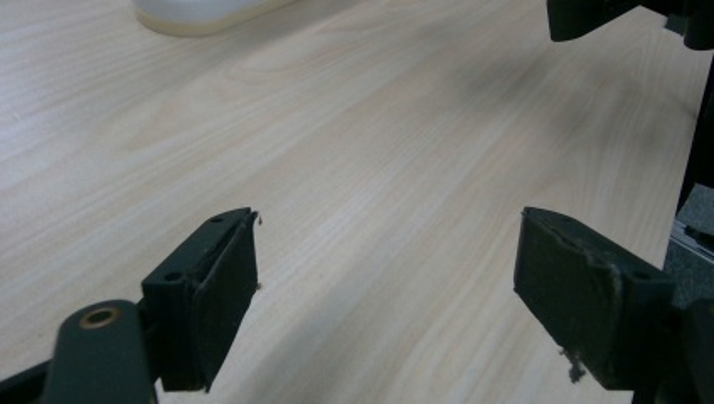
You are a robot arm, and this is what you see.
- line length the spot at pixel column 297, row 91 to the spot at pixel column 561, row 128 (metres): 0.183
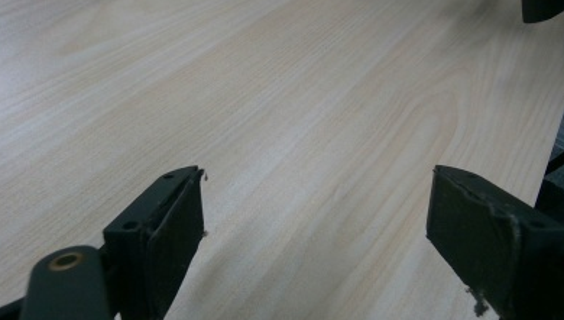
- line length the spot at pixel column 261, row 81 to the spot at pixel column 103, row 2 (metres): 0.120
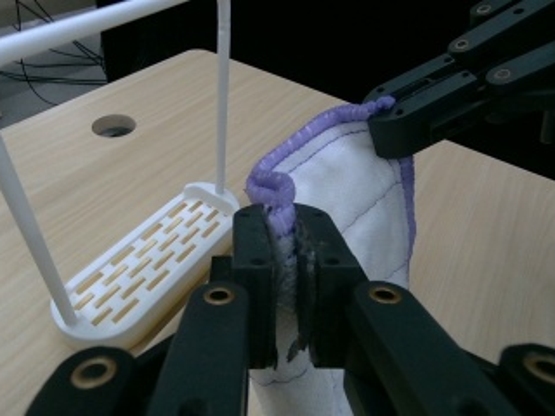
- line length the spot at pixel column 332, row 231 to the spot at pixel column 226, row 351 (metres): 0.044
